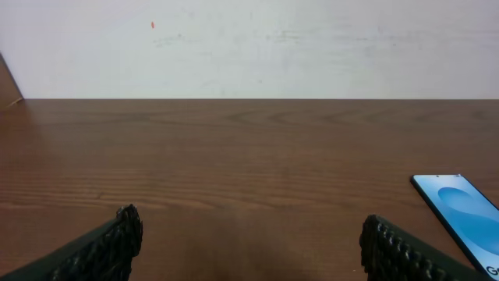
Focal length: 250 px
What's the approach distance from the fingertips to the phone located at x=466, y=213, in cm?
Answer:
roughly 16.6 centimeters
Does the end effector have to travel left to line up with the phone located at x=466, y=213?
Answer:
nope
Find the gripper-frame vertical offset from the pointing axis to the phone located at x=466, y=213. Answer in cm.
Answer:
down 14.2 centimeters
